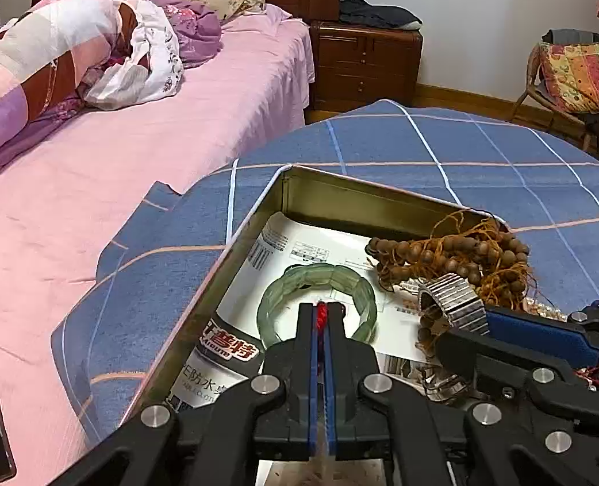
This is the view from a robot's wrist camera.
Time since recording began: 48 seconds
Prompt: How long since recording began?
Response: It has been 48 seconds since recording began.

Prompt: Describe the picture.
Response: A black gripper is over an open tin holding a green bangle, brown beads and a metal watch band, on a blue plaid cloth next to a pink bed in a bedroom.

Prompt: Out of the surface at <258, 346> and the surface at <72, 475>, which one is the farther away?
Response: The surface at <258, 346>.

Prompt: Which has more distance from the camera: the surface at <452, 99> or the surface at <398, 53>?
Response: The surface at <452, 99>.

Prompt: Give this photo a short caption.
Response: A robot gripper reaches into an open tin of jewelry beside a bed.

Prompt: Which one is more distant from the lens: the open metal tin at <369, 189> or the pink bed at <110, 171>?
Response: The pink bed.

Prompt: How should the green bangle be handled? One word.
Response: Gently

